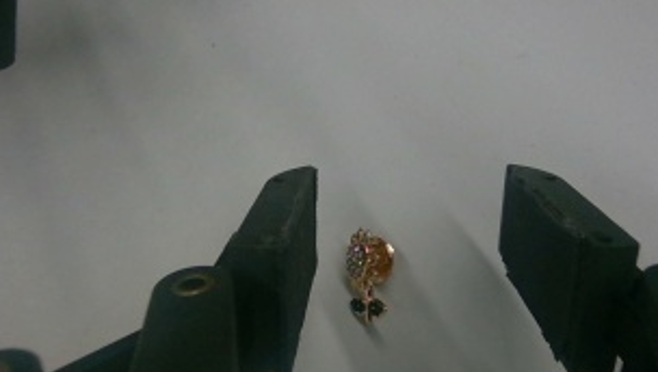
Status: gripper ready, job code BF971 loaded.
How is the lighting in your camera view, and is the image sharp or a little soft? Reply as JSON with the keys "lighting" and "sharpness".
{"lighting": "dim", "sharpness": "a little soft"}
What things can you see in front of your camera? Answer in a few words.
Dark gripper fingers, a gold earring, a pale surface
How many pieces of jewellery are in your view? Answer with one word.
One
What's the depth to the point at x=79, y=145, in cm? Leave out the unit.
15.7
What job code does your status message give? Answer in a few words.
Job code BF971
